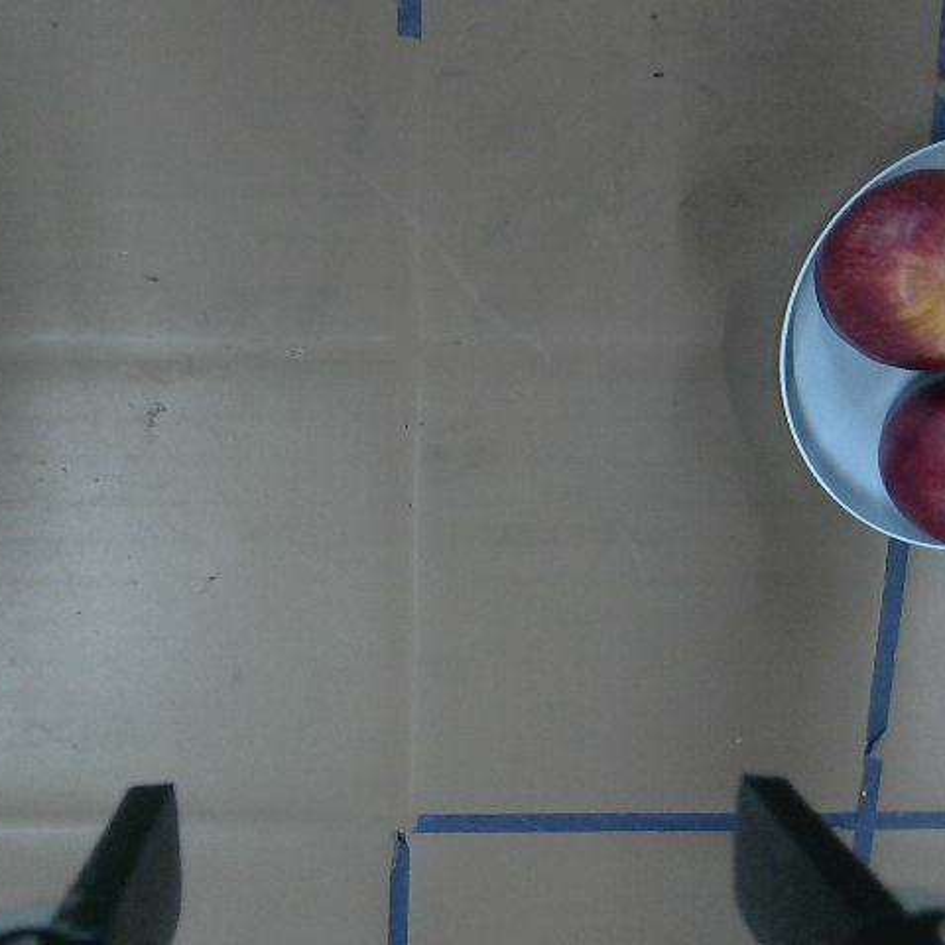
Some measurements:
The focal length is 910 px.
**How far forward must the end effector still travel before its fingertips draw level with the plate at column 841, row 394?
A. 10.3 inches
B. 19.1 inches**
A. 10.3 inches

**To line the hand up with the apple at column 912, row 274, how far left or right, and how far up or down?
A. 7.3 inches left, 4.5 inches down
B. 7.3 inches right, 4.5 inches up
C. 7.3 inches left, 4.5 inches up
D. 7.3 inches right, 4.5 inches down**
B. 7.3 inches right, 4.5 inches up

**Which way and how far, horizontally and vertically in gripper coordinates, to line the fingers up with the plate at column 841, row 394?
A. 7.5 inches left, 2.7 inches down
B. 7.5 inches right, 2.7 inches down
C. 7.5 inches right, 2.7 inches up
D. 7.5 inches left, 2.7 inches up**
C. 7.5 inches right, 2.7 inches up

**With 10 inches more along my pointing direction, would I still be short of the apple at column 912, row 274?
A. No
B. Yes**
A. No

